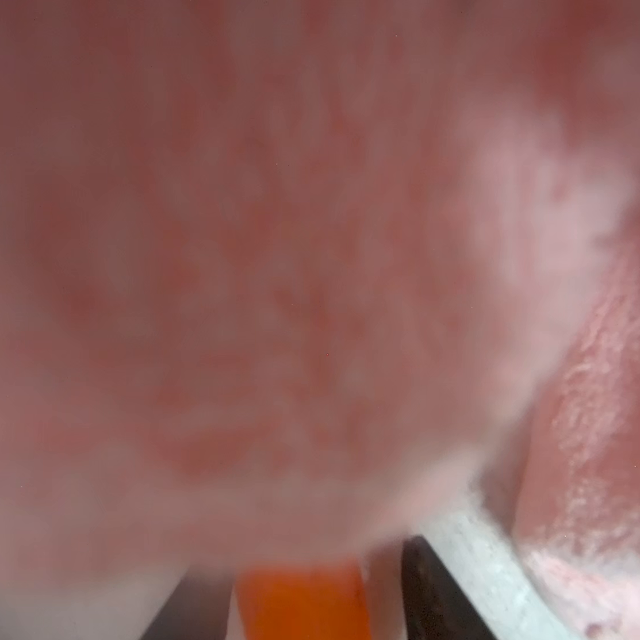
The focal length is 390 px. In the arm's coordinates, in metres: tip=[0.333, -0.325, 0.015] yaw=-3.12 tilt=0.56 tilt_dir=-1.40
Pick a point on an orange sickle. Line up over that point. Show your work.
Orange sickle: pixel (305, 627)
Going straight down, the gripper lands at: (312, 557)
Error right in the picture ≈ -0.001 m
Error up in the picture ≈ -0.009 m
Picture right, in the arm's axes = (cos(yaw), sin(yaw)) = (cos(-3.12), sin(-3.12)) = (-1.000, -0.022)
Picture up, in the arm's axes = (-sin(yaw), cos(yaw)) = (0.022, -1.000)
Move = error right × picture right + error up × picture up = -0.001 × (-1.000, -0.022) + (-0.009) × (0.022, -1.000) = (0.001, 0.009) m
Goal = tip + move = (0.333, -0.325) + (0.001, 0.009) = (0.334, -0.316) m
Length of the move = √(0.001² + 0.009²) = 0.009 m
Lined up before moving (within 0.02 m)? 0.009 < 0.02, so yes
